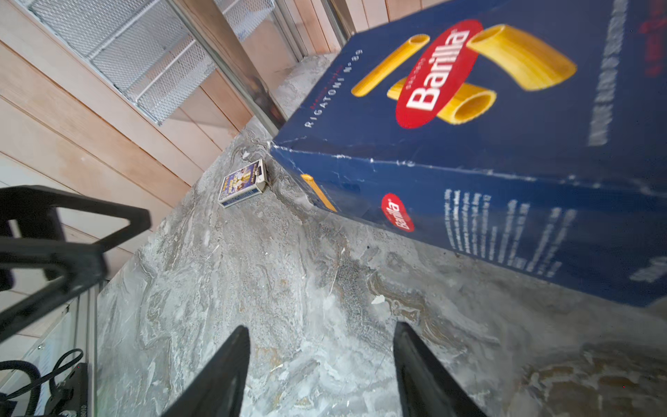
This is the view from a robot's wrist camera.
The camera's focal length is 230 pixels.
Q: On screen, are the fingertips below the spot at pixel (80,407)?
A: No.
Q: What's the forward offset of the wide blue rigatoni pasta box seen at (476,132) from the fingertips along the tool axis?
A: Around 3.8 cm to go.
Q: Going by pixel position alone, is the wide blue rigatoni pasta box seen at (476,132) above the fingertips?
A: Yes.
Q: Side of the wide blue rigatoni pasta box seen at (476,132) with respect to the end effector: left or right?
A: Confirmed: right.
